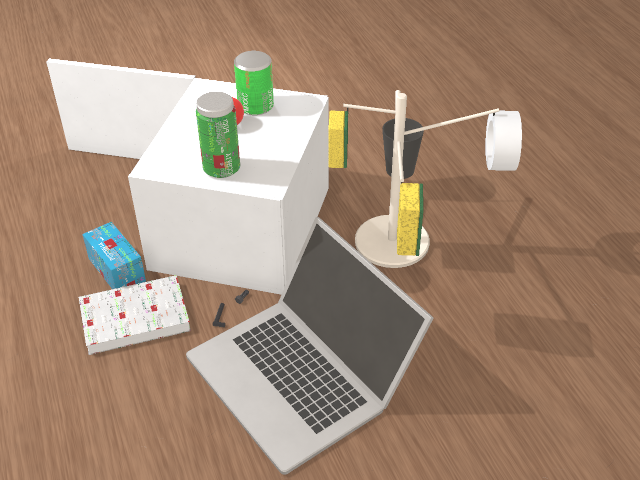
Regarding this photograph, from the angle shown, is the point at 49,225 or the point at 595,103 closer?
the point at 49,225

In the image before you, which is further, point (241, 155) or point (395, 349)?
point (241, 155)

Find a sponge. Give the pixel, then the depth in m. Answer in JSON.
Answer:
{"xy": [338, 139], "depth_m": 1.585}

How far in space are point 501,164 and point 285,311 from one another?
0.494 m

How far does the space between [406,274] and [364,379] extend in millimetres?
306

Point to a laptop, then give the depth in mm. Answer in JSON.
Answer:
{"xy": [315, 353], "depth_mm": 1590}

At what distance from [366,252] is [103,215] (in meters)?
0.589

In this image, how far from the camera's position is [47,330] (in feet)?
5.428

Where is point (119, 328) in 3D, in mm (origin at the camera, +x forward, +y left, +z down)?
(1622, 376, 166)

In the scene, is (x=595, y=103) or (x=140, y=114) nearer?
(x=140, y=114)

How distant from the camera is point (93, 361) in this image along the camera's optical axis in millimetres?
1597

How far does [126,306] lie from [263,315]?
0.867 ft

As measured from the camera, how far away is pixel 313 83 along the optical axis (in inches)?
90.12

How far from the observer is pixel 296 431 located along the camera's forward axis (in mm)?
1466

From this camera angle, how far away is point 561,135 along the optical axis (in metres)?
2.108

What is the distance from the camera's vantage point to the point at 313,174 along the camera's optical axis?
1781 millimetres

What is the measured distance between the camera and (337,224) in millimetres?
1873

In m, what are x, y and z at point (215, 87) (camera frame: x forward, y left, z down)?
(1.831, 0.221, -0.323)

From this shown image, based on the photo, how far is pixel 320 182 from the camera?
1864mm
